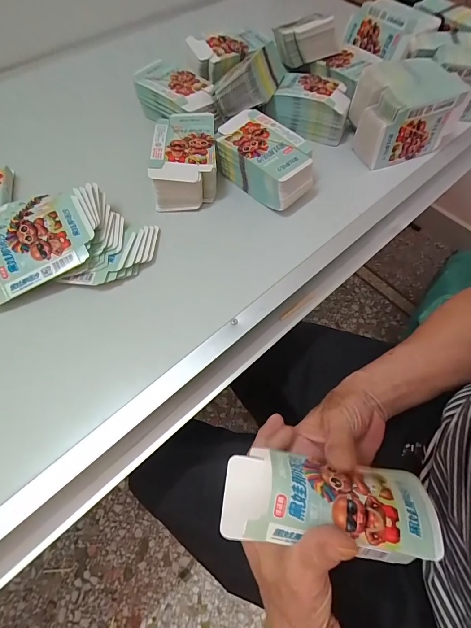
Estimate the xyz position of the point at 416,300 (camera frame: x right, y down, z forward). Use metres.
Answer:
(0.722, -0.053, 1.249)

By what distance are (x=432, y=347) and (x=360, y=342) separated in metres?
0.174

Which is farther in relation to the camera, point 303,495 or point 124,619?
point 124,619

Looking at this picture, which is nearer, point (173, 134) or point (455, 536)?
point (455, 536)

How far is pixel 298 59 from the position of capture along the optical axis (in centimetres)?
60.1

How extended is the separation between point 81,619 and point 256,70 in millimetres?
1207

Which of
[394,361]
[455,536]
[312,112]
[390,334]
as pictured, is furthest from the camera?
[390,334]

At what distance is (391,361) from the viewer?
34.6 cm

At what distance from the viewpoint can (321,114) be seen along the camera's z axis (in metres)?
0.502

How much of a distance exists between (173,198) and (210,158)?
73mm

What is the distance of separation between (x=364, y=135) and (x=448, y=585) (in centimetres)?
55.8

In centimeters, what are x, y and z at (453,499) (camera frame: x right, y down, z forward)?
(17.0, 14.4, 24.4)

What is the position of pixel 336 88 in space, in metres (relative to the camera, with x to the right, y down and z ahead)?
(0.170, -0.382, 0.528)

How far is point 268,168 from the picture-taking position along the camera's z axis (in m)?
0.410

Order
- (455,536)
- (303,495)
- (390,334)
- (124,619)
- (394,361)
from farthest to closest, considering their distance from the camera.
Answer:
(390,334), (124,619), (394,361), (455,536), (303,495)

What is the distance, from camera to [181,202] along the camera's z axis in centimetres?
43.6

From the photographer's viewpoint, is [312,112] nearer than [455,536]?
No

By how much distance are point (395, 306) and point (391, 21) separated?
87.2cm

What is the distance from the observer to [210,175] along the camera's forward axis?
422 millimetres

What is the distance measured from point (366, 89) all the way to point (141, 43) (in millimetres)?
882

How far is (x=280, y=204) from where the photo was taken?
42.8 centimetres

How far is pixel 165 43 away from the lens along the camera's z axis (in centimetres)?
98.2

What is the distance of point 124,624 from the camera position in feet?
2.474
